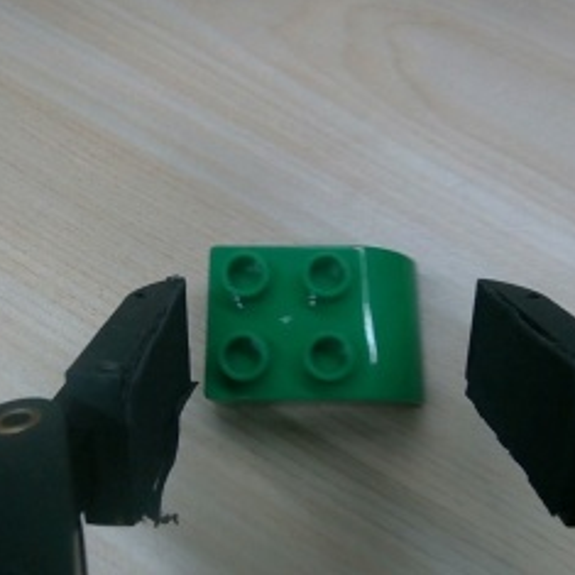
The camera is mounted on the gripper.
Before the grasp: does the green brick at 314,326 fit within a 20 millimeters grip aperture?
no
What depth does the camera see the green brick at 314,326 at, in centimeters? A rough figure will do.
around 11 centimeters
